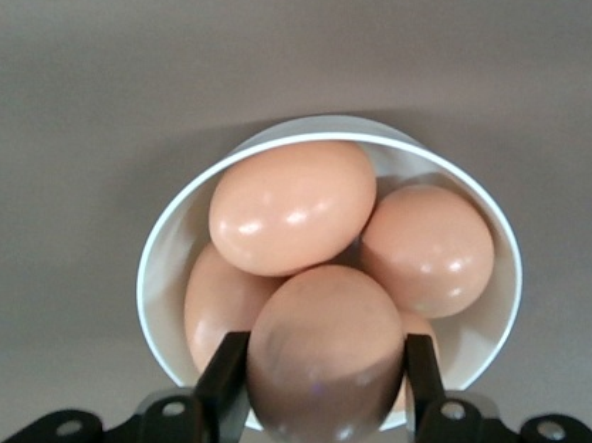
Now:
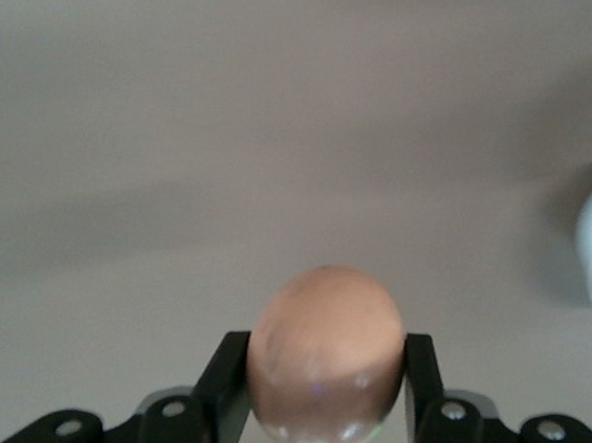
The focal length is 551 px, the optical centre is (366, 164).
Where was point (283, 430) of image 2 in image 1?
moved
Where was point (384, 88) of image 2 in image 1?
out of view
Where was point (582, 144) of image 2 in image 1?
[160, 92]
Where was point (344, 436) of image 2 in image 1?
moved
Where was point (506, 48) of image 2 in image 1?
out of view
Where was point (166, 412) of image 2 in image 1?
on the gripper
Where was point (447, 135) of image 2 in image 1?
out of view
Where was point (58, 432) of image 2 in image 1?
on the gripper
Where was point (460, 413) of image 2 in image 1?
on the gripper
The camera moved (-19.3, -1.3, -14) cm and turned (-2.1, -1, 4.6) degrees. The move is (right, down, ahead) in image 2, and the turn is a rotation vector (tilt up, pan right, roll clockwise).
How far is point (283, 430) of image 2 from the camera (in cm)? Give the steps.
Same point in image 1: it moved, so can't triangulate
Depth ≈ 13.4 cm
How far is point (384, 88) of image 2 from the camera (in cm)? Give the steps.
Same point in image 1: out of view, so can't triangulate
Depth ≈ 29.3 cm
